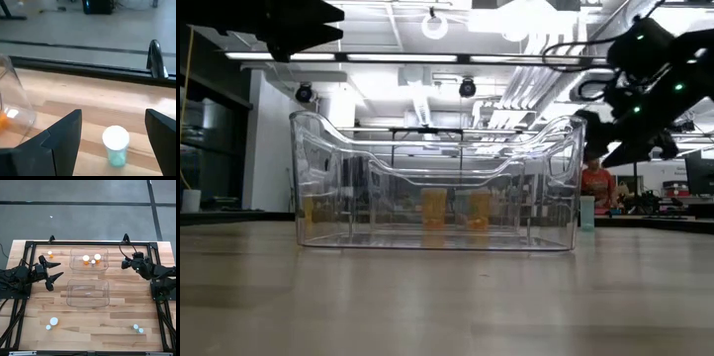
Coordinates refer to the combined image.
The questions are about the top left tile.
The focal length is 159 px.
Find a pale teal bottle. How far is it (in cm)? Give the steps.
Pixel: (115, 144)
Edge pixels: (105, 146), (128, 146)
Size in pixels = 128 - 105 = 23 px
Actual size: about 2.3 cm
Depth = focal length * actual size / size in pixels = 159 * 2.3 / 23 = 15.9 cm
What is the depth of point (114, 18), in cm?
246.2
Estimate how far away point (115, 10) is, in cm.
267.3
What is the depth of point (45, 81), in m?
0.320
